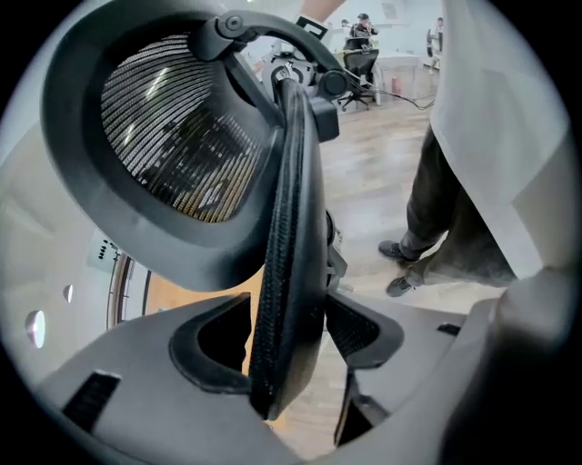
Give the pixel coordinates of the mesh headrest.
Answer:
(172, 145)

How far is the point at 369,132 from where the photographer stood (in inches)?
53.46

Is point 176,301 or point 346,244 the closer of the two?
point 176,301

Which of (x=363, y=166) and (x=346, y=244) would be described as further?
(x=363, y=166)

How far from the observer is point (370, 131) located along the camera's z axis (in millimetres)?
1357

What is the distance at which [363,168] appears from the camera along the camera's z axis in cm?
121.5

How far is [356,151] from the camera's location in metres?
1.333

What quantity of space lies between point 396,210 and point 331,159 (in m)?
0.899

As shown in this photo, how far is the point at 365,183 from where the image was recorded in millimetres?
1147

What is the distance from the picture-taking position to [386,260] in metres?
0.864

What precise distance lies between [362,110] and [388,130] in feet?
2.394

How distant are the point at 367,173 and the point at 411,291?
3.573 feet

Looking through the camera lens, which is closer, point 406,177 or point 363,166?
point 406,177

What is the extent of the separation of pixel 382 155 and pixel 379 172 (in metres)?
0.246

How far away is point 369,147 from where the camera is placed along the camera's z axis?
4.176ft

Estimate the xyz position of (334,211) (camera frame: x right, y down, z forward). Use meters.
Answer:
(0.394, -0.171, 1.187)

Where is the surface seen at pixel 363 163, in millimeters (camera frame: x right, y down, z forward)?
(751, -683, 1232)

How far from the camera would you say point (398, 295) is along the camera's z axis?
721 millimetres
